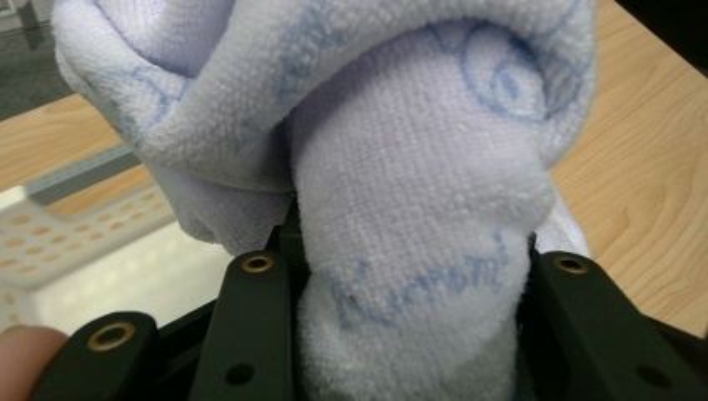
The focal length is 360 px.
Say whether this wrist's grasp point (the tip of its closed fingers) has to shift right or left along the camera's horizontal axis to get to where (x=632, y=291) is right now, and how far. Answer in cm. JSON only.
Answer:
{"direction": "right", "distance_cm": 21.3}

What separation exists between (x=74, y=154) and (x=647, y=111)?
0.54 m

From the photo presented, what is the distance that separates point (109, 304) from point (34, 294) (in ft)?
0.17

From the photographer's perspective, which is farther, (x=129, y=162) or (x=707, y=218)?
(x=707, y=218)

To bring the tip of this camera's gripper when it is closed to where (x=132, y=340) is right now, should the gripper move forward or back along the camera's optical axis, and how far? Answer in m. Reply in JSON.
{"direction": "back", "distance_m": 0.052}

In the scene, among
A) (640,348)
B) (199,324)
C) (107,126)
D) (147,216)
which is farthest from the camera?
(107,126)

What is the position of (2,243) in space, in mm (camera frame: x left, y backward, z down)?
(209, -214, 25)

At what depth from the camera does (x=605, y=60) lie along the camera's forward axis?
0.39 metres

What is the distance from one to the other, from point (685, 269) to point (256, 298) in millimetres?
377

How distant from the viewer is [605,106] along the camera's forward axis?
363mm

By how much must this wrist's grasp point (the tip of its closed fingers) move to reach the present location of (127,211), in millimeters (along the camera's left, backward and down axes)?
(168, -140, 5)

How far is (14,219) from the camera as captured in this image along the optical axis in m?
0.21

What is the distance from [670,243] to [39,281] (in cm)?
49.7

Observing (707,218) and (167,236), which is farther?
(707,218)

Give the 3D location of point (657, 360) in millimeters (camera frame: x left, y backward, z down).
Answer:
(-43, -52, 23)

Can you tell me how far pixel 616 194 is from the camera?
32.3 cm

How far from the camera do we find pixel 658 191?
1.075 feet

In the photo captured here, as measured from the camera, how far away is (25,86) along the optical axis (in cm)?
112.4

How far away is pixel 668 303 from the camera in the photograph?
28.7 cm

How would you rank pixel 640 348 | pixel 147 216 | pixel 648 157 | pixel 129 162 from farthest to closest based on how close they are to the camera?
pixel 648 157 → pixel 147 216 → pixel 129 162 → pixel 640 348

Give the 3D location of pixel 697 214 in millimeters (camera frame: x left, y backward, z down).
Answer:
(-305, -321, 12)

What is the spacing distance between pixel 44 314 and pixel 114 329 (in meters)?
0.26

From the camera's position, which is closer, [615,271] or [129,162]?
[129,162]

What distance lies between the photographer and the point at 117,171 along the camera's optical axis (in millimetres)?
218

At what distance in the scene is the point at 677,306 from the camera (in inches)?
11.29

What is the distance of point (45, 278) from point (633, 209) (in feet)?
1.55

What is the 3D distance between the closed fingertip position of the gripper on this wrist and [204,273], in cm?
20.5
